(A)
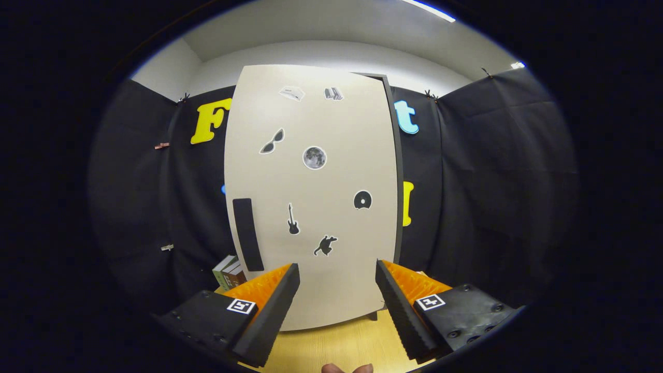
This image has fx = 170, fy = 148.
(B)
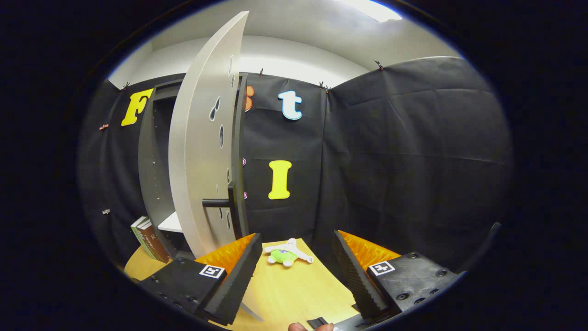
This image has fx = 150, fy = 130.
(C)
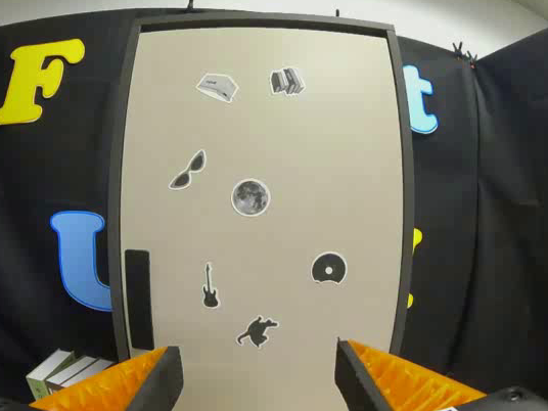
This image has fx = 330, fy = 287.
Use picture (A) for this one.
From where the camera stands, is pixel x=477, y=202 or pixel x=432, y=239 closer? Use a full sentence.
Between pixel x=477, y=202 and pixel x=432, y=239, the one more in the foreground is pixel x=477, y=202.
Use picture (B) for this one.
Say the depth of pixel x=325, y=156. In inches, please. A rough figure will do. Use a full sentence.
The range from the camera to pixel x=325, y=156 is 50 in.
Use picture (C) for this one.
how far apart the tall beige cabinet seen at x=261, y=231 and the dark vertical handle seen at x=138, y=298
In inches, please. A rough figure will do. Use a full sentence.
The distance separating the tall beige cabinet seen at x=261, y=231 and the dark vertical handle seen at x=138, y=298 is roughly 7 in.
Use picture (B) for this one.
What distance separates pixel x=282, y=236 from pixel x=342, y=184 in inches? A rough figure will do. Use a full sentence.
The direct distance between pixel x=282, y=236 and pixel x=342, y=184 works out to 28 in.
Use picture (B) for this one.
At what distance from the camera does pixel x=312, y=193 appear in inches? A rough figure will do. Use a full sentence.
The camera sees pixel x=312, y=193 at a depth of 51 in.
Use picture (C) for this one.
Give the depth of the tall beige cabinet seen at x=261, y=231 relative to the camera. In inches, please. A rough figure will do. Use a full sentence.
The z-distance from the camera to the tall beige cabinet seen at x=261, y=231 is 15 in.
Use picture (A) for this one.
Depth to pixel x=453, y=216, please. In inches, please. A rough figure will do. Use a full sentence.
Along the camera's viewing axis, pixel x=453, y=216 is 39 in out.
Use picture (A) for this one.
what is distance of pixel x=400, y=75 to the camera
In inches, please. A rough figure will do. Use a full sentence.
In camera coordinates, pixel x=400, y=75 has a depth of 40 in.
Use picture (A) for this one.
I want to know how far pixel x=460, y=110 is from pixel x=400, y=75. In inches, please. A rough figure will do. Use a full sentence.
As the crow flies, pixel x=460, y=110 to pixel x=400, y=75 is 23 in.
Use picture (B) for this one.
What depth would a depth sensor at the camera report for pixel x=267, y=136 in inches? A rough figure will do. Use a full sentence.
The estimated depth of pixel x=267, y=136 from the camera is 42 in.
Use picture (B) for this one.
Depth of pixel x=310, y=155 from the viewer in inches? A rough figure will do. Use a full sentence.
From where the picture was taken, pixel x=310, y=155 is about 49 in away.
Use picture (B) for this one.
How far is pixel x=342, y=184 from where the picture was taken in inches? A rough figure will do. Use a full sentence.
From where the picture was taken, pixel x=342, y=184 is about 45 in away.
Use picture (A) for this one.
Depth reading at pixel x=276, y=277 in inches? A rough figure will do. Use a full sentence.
Seen from the camera, pixel x=276, y=277 lies at a depth of 4 in.
